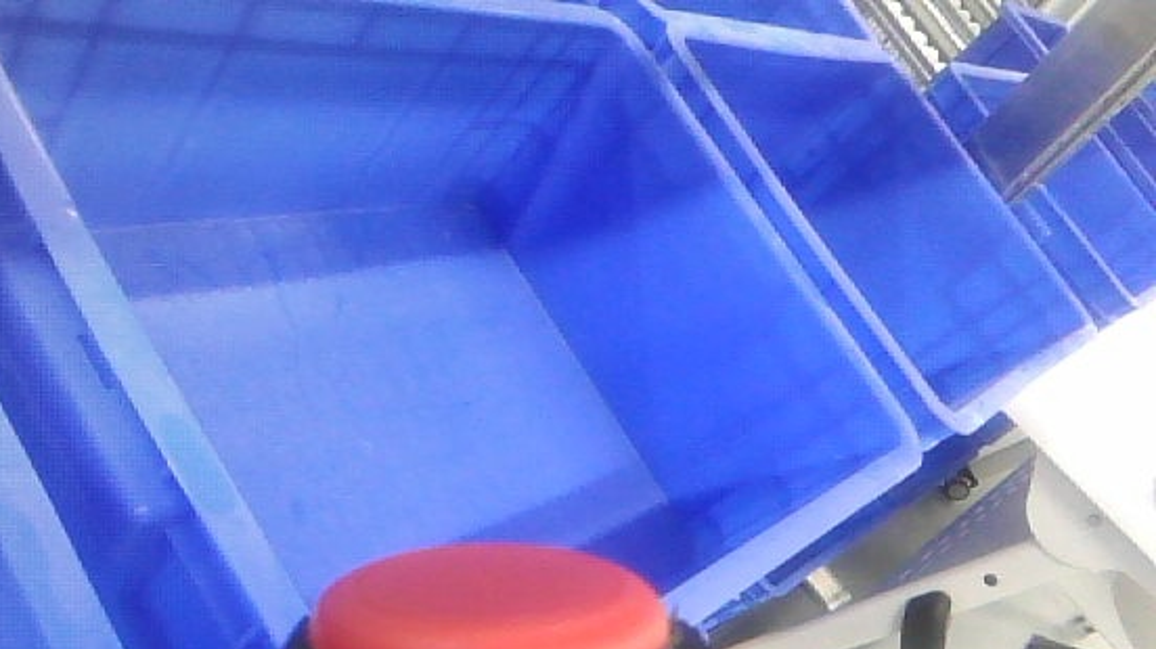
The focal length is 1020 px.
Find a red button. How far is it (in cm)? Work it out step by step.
Position in the image: (482, 639)
Opposite edges: (310, 642), (667, 642)
Size in the image = 667 - 310 = 357 px
Physical size ≈ 3.1 cm
Distance = focal length · physical size / size in the image = 1020 · 3.1 / 357 = 8.9 cm
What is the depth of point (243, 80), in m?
0.471
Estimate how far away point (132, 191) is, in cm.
50.0
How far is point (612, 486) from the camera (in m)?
0.661
